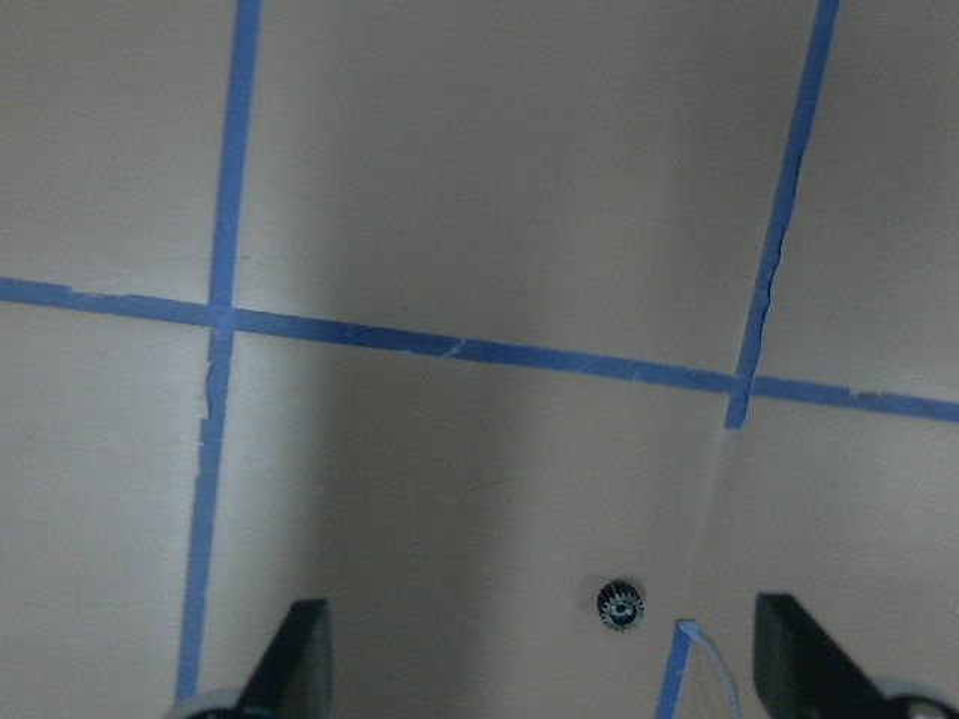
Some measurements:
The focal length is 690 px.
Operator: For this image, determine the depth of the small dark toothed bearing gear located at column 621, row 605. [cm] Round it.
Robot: 35 cm.
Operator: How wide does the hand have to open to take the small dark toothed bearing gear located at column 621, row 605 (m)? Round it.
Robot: 0.02 m.
